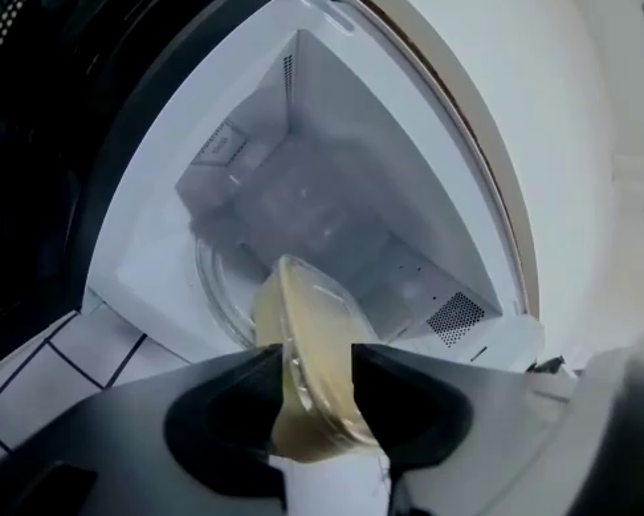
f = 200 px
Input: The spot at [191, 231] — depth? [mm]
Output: It's 184 mm away.
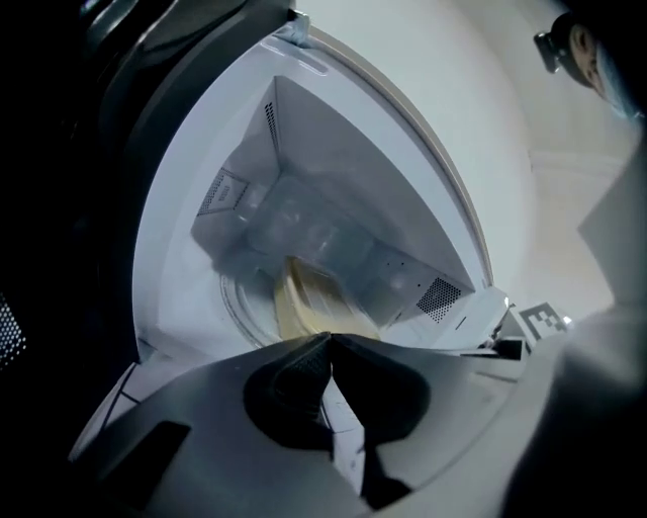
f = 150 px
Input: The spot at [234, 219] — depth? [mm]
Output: It's 242 mm away.
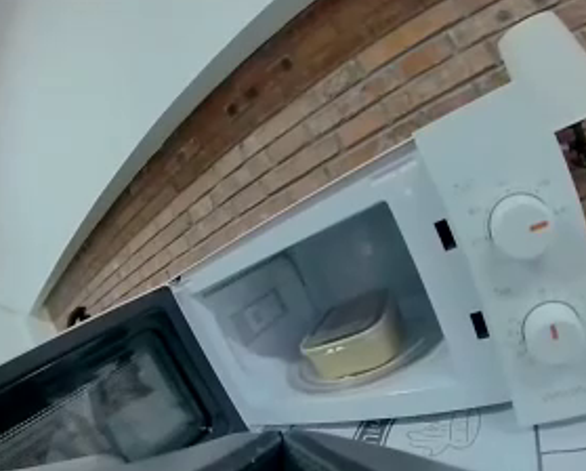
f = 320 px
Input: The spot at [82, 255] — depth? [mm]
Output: It's 1468 mm away.
